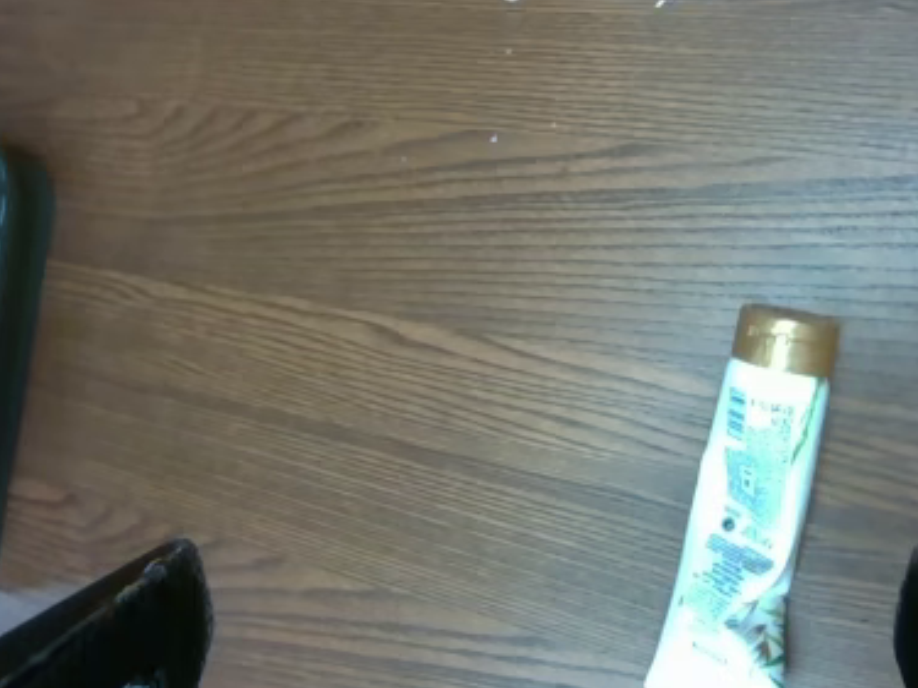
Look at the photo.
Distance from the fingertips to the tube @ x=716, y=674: 33.7 cm.
